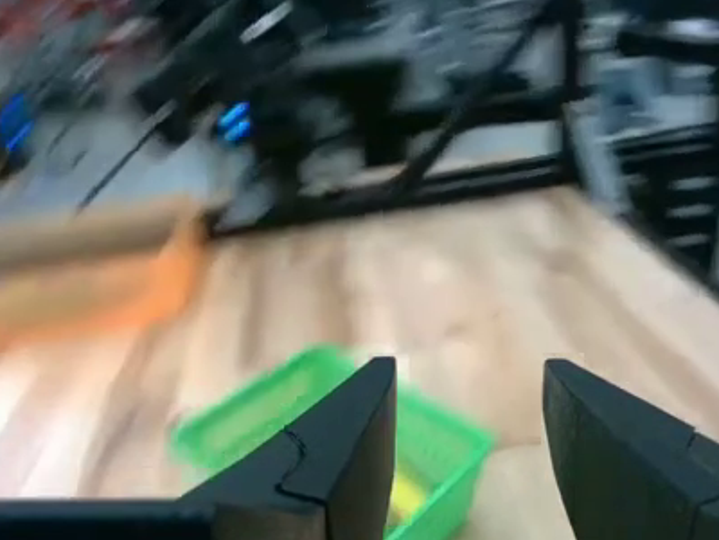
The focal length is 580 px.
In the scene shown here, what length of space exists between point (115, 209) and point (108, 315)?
0.189 metres

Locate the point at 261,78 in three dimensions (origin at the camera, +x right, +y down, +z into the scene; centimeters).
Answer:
(-8.9, -17.8, 55.5)

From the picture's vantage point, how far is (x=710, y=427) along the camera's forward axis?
13.71 inches

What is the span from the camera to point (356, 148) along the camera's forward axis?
106.7 centimetres

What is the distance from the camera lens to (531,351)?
44.8 centimetres

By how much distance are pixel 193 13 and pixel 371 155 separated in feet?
1.846

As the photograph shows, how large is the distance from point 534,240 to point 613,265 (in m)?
0.096

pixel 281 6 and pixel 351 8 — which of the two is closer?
pixel 281 6

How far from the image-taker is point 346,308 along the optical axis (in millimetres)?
551

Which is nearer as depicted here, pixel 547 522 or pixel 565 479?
pixel 565 479

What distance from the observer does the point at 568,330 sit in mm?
464

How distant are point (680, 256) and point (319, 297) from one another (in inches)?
13.93

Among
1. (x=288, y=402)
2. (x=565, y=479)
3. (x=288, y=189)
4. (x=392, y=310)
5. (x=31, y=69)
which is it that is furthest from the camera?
(x=31, y=69)

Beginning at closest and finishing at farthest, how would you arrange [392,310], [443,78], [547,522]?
1. [547,522]
2. [392,310]
3. [443,78]

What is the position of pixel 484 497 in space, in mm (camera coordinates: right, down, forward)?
(74, 134, 334)

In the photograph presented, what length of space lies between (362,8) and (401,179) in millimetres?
648

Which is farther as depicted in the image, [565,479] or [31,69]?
[31,69]

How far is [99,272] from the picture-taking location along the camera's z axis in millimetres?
557

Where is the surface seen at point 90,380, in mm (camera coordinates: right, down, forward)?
(-224, 93, 510)

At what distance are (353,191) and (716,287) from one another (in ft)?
1.431

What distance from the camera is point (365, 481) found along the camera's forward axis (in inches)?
3.01

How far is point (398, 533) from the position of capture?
10.31 inches

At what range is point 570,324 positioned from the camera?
0.471 metres
